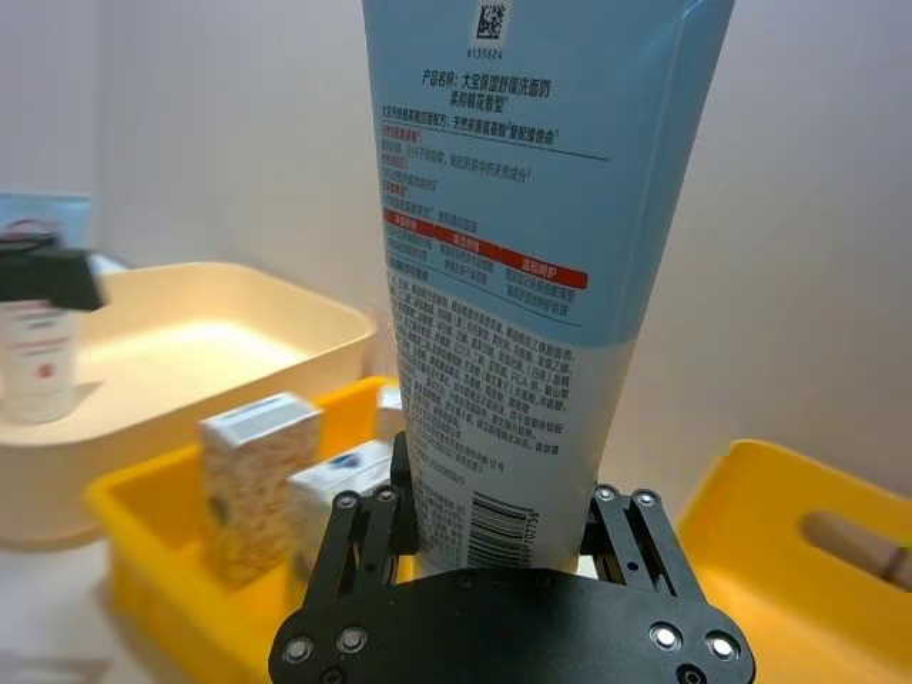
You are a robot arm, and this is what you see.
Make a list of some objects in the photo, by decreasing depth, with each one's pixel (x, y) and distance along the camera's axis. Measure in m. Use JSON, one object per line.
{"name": "beige plastic basin", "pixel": [173, 348], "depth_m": 0.593}
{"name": "yellow plastic basket", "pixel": [807, 614], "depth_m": 0.396}
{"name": "white box", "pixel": [391, 422], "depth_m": 0.365}
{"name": "yellow plastic basket", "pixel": [151, 512], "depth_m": 0.316}
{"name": "white box", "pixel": [251, 452], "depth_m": 0.300}
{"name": "white box", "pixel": [362, 469], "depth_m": 0.289}

